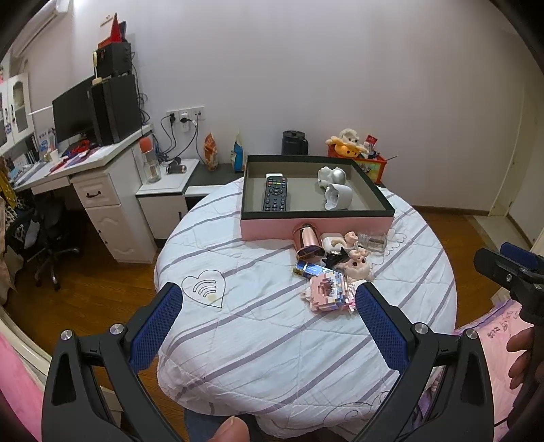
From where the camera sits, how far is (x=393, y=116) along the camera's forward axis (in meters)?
1.089

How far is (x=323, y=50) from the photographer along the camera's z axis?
856 mm

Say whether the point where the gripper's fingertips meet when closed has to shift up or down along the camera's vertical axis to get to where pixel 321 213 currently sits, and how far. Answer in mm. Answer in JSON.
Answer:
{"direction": "up", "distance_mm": 52}

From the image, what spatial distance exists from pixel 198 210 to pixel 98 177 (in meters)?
0.743

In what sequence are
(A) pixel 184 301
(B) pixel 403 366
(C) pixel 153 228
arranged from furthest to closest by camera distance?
1. (C) pixel 153 228
2. (A) pixel 184 301
3. (B) pixel 403 366

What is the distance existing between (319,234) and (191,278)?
210 mm

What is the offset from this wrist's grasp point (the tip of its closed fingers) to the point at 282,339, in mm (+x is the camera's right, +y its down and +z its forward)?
(19, 106, 96)

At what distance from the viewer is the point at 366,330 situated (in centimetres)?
22.7

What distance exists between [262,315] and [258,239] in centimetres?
13.9

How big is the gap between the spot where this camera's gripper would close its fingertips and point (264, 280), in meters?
0.171

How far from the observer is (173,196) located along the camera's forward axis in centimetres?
101.4

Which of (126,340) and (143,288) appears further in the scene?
(143,288)

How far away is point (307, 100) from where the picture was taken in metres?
1.066

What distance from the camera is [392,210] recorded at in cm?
33.8

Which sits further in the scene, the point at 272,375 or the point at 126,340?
the point at 272,375

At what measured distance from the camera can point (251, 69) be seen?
94.4 centimetres

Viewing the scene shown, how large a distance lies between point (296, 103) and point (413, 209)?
0.954 meters

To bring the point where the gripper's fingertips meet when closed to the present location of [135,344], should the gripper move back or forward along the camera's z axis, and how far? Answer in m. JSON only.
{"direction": "back", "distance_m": 0.072}

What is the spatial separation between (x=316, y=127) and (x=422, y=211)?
4.460 feet

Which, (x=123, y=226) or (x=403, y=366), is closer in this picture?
(x=403, y=366)

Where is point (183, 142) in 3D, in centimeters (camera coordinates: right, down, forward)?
(-53.4, -51.8, 119.0)

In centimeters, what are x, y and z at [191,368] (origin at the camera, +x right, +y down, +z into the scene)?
(-9.1, 17.6, 19.8)

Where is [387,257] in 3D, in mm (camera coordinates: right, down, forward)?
(212, 60, 322)

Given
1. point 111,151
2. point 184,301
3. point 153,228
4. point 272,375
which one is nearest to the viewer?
point 272,375

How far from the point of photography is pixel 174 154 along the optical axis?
123.6 centimetres

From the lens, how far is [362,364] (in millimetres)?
191

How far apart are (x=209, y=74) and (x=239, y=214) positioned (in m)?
1.026
